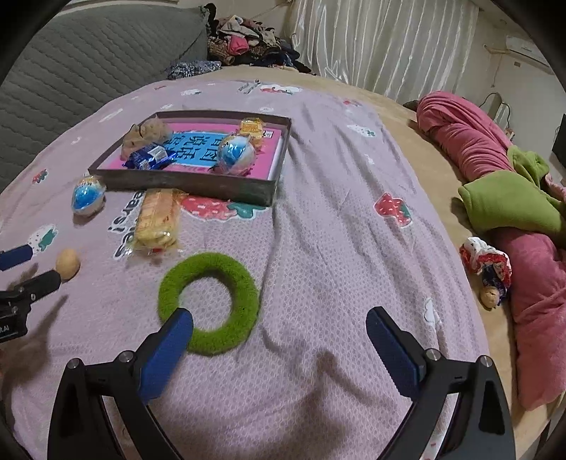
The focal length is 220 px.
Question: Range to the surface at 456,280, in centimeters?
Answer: 21.0cm

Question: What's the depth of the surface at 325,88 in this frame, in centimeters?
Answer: 81.5cm

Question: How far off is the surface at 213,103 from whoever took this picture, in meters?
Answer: 0.446m

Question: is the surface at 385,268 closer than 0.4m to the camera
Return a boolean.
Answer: true

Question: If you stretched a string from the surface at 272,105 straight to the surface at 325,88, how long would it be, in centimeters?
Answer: 57.7cm

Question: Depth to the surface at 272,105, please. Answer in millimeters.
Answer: 465mm

